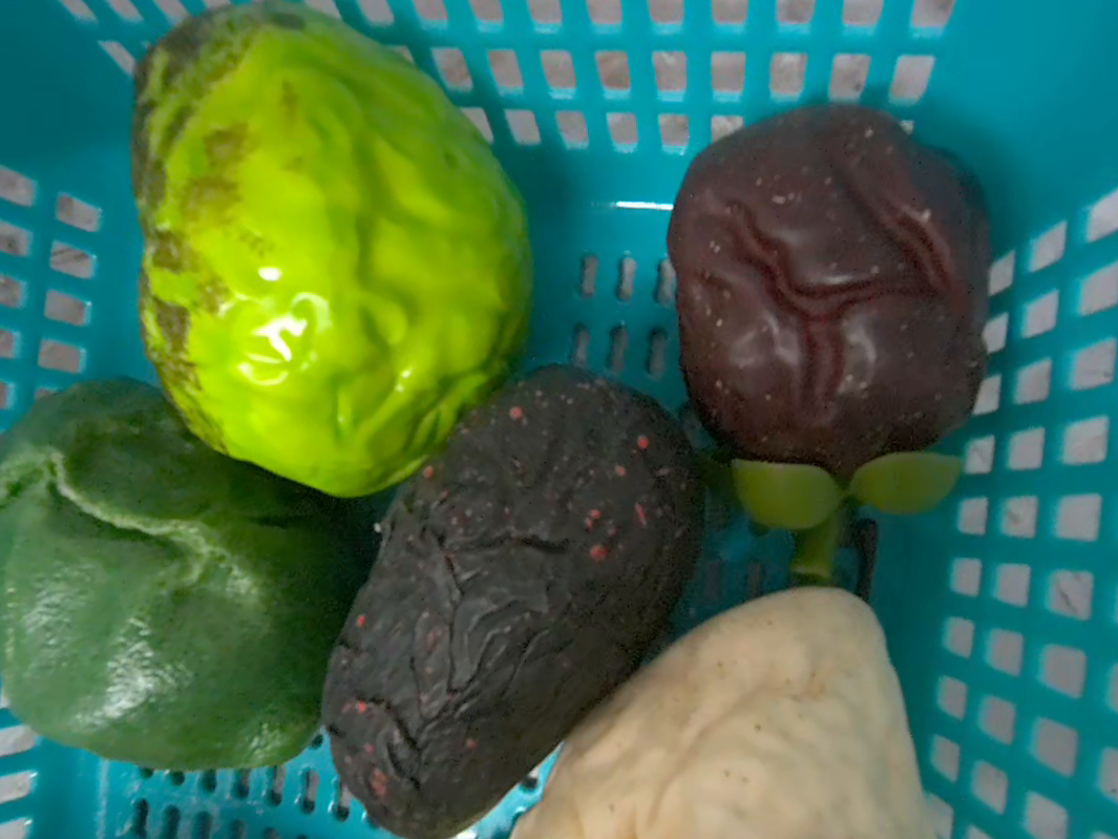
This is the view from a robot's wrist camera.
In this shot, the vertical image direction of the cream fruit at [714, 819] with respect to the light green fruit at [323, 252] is down.
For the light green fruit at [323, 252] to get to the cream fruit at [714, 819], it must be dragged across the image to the right.
